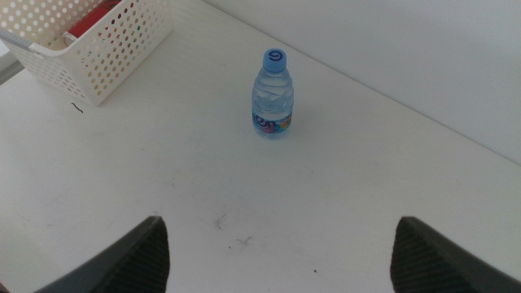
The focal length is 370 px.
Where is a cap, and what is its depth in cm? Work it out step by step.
Pixel: (273, 62)
Edge pixels: (274, 48), (274, 72)
Apparent size = 72 − 48 = 24 px
Actual size ≈ 3.3 cm
Distance from the camera = focal length × actual size / apparent size = 370 × 3.3 / 24 = 50.9 cm
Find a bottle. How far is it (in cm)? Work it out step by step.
Pixel: (272, 93)
Edge pixels: (252, 93), (293, 93)
Apparent size = 293 − 252 = 41 px
Actual size ≈ 6.1 cm
Distance from the camera = focal length × actual size / apparent size = 370 × 6.1 / 41 = 55.0 cm
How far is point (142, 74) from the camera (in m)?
0.698
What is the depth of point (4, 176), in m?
0.586
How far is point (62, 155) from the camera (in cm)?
60.8
